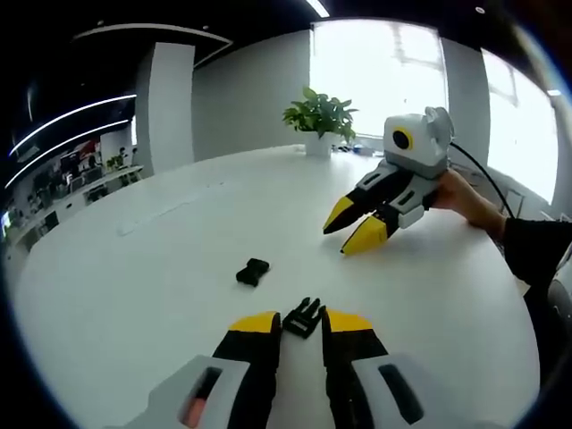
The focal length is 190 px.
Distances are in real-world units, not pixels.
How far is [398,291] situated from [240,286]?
5.45 inches

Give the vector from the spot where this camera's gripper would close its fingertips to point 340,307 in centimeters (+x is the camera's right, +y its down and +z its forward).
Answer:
(3.7, 1.2, 1.0)

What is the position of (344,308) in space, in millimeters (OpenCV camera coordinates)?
(38, 63, 133)

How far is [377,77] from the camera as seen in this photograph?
156.9 cm

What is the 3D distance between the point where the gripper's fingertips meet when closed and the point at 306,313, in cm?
1.6

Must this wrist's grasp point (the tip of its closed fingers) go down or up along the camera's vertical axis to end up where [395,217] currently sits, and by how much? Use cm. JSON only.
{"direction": "up", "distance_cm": 5.9}

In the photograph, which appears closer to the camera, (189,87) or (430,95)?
(430,95)

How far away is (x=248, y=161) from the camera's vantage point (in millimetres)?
732

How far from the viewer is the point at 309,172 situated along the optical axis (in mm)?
547

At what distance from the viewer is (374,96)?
1.719m

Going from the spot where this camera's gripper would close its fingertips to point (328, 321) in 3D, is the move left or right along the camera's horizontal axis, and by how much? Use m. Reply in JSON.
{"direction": "right", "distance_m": 0.021}

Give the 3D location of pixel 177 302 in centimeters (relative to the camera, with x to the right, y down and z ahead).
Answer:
(-10.0, 6.5, 13.1)

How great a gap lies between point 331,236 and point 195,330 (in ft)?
0.587

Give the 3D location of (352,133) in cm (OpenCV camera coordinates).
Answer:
(29.4, -47.5, 86.7)

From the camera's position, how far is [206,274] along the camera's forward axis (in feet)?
0.541

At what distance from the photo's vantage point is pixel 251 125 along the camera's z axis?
221.4 centimetres

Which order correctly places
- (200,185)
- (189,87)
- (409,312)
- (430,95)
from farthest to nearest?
(189,87), (430,95), (200,185), (409,312)

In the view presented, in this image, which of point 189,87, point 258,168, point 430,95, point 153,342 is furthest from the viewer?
point 189,87

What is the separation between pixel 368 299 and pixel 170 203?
39.3 centimetres

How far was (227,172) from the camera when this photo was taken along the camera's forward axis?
56.4cm

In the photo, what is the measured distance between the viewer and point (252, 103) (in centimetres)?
208.2

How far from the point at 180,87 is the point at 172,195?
2.487m

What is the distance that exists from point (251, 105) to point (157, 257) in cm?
254.3

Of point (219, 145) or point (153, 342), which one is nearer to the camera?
point (153, 342)

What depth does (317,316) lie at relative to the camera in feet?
0.411

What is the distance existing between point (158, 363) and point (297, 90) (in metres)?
2.529

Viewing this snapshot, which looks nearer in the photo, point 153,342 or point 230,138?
point 153,342
